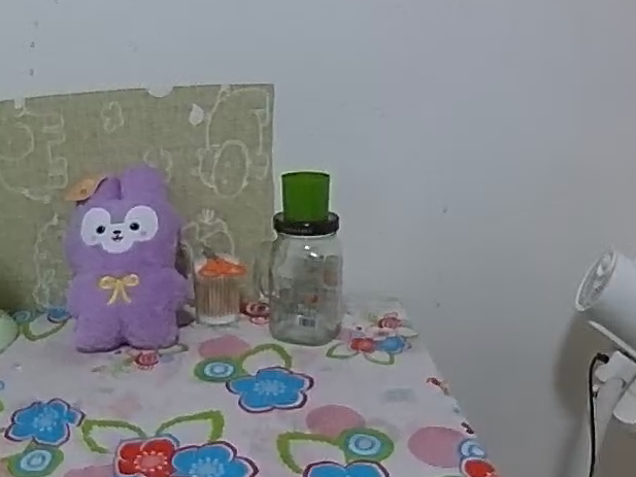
Question: To shift a zoomed-in viewing window from the purple plush toy over to the green lid, would the window move left or right?
Answer: Right

Question: Measuring distance in pixels from the image's bottom edge, which of the purple plush toy or the green lid is farther?
Answer: The green lid

Question: With y measured downward from the top of the image, whose center has the lower y number, the green lid or the purple plush toy?
Answer: The green lid

Question: Is a leftward sweep from the image centre the one that risks meeting the purple plush toy?
Answer: Yes

